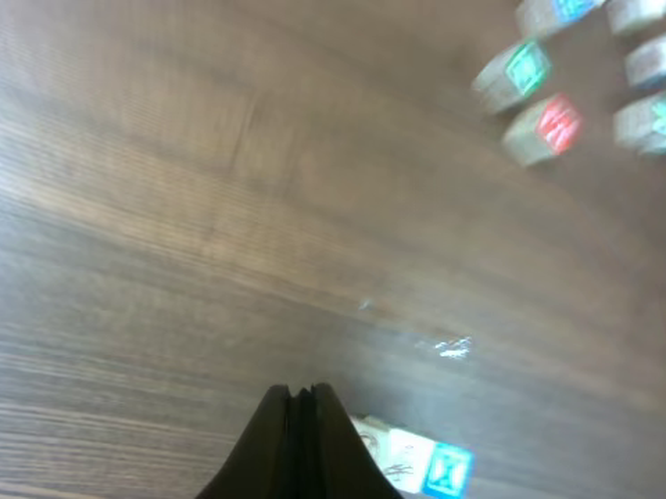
pixel (527, 168) z-depth - 14.2 inches.
depth reading for pixel (103, 453) - 8.2 inches.
pixel (211, 474) vs pixel (386, 126) closest - Pixel (211, 474).
pixel (163, 68) z distance from camera - 9.4 inches.
distance from camera to pixel (125, 47) - 9.1 inches.
d(pixel (211, 474), pixel (265, 315)) - 3.5 inches.
